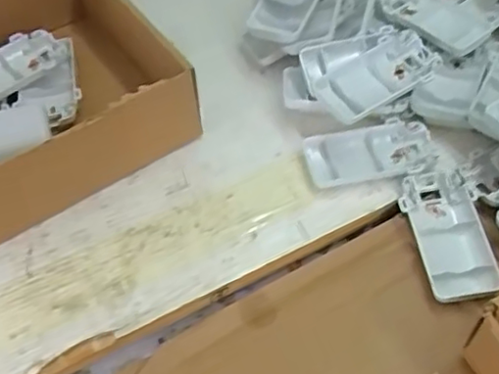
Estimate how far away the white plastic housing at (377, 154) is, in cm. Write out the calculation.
Endpoints: (306, 165), (432, 143)
Actual span: about 9.4 cm
Span in the image = sqrt((432 - 306)^2 + (165 - 143)^2) = 128 px
Focal length: about 640 px
Distance = focal length * actual span / span in the image = 640 * 9.4 / 128 = 47.0 cm
